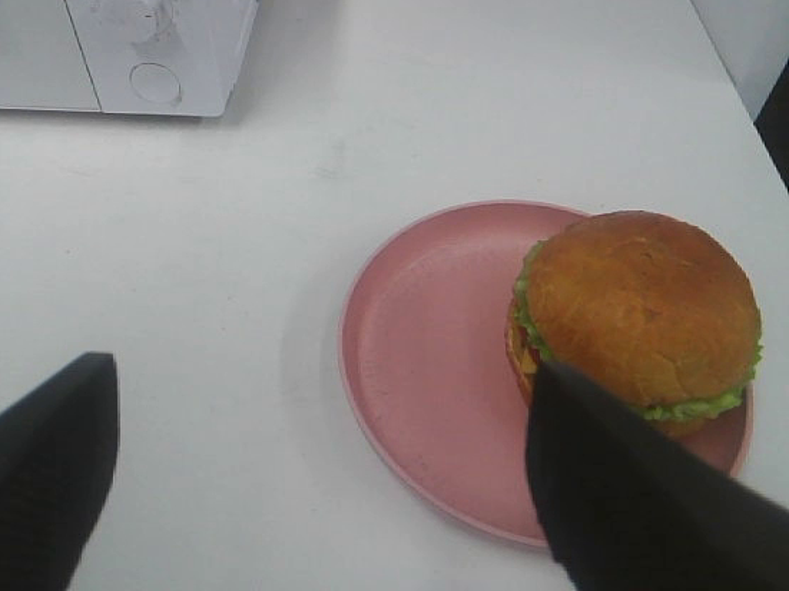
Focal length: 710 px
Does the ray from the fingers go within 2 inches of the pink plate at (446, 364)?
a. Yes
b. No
b
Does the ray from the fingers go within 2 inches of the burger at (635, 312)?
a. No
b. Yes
a
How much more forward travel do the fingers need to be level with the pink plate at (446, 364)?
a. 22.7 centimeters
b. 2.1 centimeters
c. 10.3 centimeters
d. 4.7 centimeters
a
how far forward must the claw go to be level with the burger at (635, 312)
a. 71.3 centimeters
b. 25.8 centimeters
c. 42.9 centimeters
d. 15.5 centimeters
d
